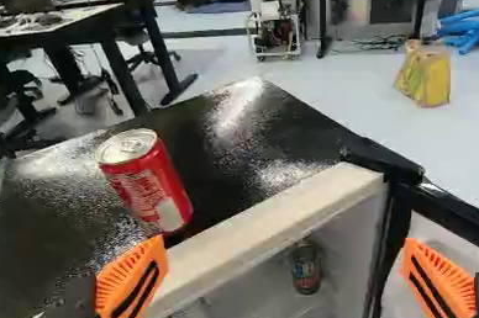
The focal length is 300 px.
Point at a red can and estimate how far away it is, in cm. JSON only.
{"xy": [146, 181], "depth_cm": 26.7}
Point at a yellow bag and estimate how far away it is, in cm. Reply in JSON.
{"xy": [424, 75], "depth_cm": 193.4}
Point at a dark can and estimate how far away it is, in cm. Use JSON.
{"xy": [306, 268], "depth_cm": 60.3}
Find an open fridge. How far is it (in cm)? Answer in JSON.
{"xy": [285, 203], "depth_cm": 33.4}
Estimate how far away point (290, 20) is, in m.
2.82
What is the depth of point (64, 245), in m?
0.33
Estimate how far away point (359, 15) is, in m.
3.11
